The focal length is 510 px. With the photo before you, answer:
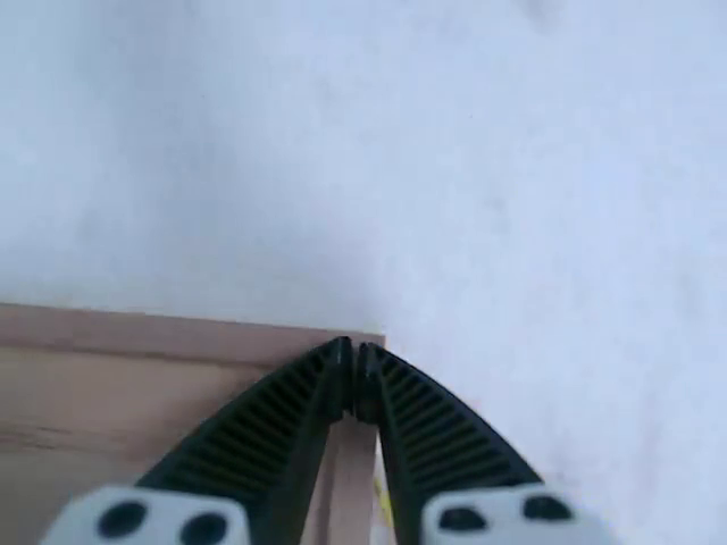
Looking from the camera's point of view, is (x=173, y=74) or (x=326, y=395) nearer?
(x=326, y=395)

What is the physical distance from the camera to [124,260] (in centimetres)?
15.7

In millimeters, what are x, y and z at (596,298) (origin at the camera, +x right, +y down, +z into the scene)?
(68, 10, 147)

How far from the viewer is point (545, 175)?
152 millimetres

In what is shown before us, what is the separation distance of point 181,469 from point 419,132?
0.372ft

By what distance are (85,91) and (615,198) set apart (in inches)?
6.46

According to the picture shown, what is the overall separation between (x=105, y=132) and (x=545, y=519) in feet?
0.52

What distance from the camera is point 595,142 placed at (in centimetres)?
15.3

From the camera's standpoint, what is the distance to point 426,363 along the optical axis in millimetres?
149

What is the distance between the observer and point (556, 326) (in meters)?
0.15

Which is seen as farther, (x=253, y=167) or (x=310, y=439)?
(x=253, y=167)

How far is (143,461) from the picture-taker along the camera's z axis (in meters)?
0.14

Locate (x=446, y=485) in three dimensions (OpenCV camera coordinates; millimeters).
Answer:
(14, 35, 83)

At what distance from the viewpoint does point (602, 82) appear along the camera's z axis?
0.16 meters

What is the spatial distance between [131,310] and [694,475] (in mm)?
165

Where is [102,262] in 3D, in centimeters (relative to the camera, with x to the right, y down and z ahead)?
(-7.7, -0.1, 15.7)

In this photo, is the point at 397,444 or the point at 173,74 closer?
the point at 397,444

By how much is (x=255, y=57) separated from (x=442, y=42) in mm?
58

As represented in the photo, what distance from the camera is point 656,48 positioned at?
6.15 inches

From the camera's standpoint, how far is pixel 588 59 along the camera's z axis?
15.7cm

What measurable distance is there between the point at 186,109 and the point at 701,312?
163mm
